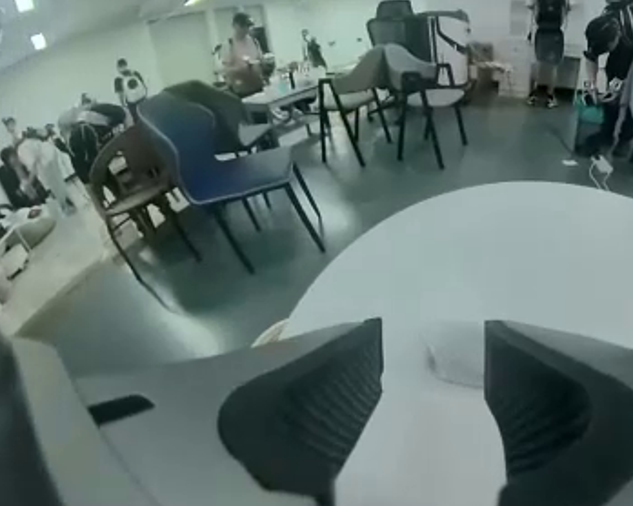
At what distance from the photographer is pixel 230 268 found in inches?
59.14

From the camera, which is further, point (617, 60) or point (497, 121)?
point (497, 121)

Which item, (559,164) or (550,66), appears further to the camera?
(550,66)

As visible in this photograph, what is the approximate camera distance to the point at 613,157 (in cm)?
113.2

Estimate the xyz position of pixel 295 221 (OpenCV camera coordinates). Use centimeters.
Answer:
(-12.2, -17.8, 164.5)

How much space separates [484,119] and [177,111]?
2.515m

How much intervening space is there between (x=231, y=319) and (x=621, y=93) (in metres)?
2.648

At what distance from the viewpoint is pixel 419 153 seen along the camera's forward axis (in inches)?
73.32

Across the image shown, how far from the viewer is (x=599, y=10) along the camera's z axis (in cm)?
120.4

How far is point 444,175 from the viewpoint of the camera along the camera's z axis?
5.168ft

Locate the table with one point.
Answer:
(601,261)

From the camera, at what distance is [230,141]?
1.434m

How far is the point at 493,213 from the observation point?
29.0cm

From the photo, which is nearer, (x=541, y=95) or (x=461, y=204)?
(x=461, y=204)

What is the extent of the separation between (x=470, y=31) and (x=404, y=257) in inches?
165.82

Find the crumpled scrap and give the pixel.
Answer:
[455,359]

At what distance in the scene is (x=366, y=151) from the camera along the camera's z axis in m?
2.093

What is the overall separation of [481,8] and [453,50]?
46.12 inches

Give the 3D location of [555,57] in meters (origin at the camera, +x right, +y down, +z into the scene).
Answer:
(2.240, -1.906, 1.543)
